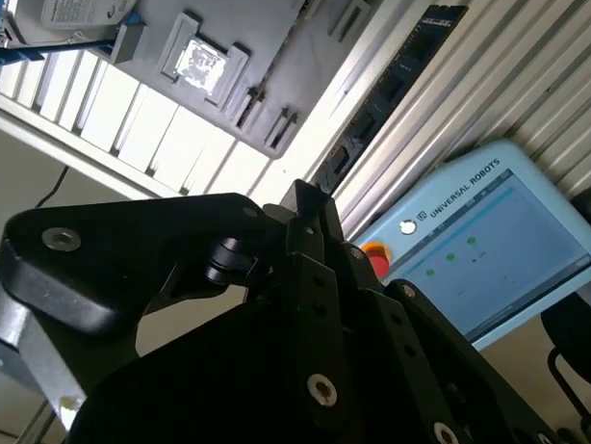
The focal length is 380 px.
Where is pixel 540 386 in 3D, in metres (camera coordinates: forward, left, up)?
(1.806, -1.172, -0.788)

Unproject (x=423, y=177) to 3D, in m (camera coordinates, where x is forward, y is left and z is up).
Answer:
(0.391, -0.131, 0.046)

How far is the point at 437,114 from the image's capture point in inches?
14.27

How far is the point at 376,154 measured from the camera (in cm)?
38.4

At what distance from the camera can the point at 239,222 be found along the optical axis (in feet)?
0.348

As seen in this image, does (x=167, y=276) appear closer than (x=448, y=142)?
Yes

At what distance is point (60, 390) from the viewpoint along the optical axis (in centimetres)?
6.4

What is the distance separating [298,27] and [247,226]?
27.3cm

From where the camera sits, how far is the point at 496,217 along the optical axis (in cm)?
38.4

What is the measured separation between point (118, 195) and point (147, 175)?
0.049 m

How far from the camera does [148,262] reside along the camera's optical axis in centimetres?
7.9

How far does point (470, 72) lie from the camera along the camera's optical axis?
343 millimetres

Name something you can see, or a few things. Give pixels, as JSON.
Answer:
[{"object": "ram", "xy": [388, 90]}]

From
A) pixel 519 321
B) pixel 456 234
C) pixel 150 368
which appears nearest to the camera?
pixel 150 368

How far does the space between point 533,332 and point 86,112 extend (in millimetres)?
1858

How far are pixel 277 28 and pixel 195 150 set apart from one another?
141 millimetres

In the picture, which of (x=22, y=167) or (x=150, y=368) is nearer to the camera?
(x=150, y=368)

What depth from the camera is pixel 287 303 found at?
8.1cm
